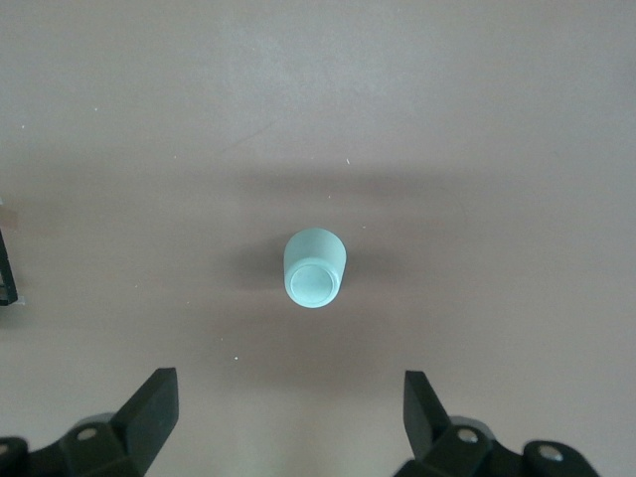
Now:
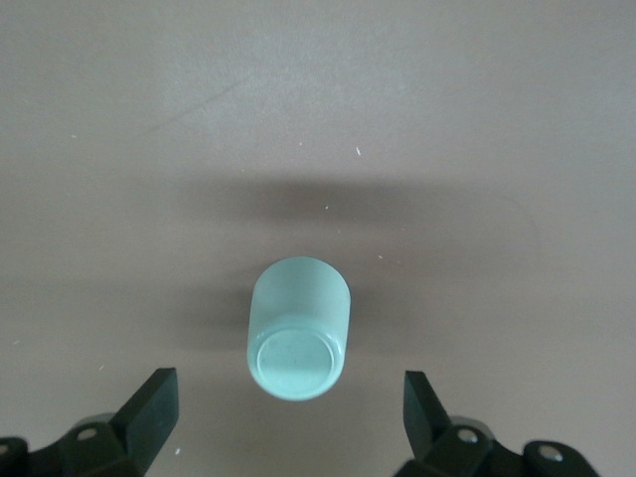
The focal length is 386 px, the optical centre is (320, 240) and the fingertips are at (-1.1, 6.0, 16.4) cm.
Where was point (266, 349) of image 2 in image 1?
[295, 277]
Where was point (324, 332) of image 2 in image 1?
[328, 267]
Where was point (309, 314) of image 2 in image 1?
[319, 257]
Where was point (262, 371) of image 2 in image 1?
[293, 289]
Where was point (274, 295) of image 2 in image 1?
[298, 248]
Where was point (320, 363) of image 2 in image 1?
[326, 284]
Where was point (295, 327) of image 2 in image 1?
[311, 264]
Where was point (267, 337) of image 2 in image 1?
[295, 271]
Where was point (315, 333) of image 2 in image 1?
[323, 268]
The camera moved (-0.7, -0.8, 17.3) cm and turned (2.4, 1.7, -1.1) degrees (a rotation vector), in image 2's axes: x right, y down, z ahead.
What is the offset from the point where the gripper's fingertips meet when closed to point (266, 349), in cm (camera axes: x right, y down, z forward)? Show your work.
In image 1: (295, 277)
Lens distortion: small
Corrected for the turn = (295, 277) rotated by (-2.4, -1.7, 1.1) degrees = (282, 293)
Disparity in y = 293 - 349 = -56 px
Pixels from centre = 293 - 240 = 53 px
Depth = (focal length * move down - pixels from centre * move ahead) / disparity = (386 * (-0.8) - 53 * 17.3) / (-56) = (-308.8 - 916.9) / (-56) = -1225.7 / (-56) = 21.9 cm
Right of the camera = (x - centre x) * depth / focal length = (266 - 320) * 21.9 / 386 = -3.1 cm
Down from the camera = (y - centre y) * depth / focal length = (349 - 240) * 21.9 / 386 = 6.2 cm
From the fingertips = (right, down, depth) - fingertips = (-3.1, 6.2, 21.9) - (-1.1, 6.0, 16.4) = (-2.0, 0.2, 5.5) cm
Between the fingers? no
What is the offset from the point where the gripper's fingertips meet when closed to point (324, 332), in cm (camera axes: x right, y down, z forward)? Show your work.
In image 1: (328, 267)
Lens distortion: small
Corrected for the turn = (328, 267) rotated by (-2.4, -1.7, 1.1) degrees = (316, 283)
Disparity in y = 283 - 332 = -49 px
Pixels from centre = 283 - 240 = 43 px
Depth = (focal length * move down - pixels from centre * move ahead) / disparity = (386 * (-0.8) - 43 * 17.3) / (-49) = (-308.8 - 743.9) / (-49) = -1052.7 / (-49) = 21.5 cm
Right of the camera = (x - centre x) * depth / focal length = (324 - 320) * 21.5 / 386 = 0.2 cm
Down from the camera = (y - centre y) * depth / focal length = (332 - 240) * 21.5 / 386 = 5.1 cm
From the fingertips = (right, down, depth) - fingertips = (0.2, 5.1, 21.5) - (-1.1, 6.0, 16.4) = (1.3, -0.9, 5.1) cm
Between the fingers? no
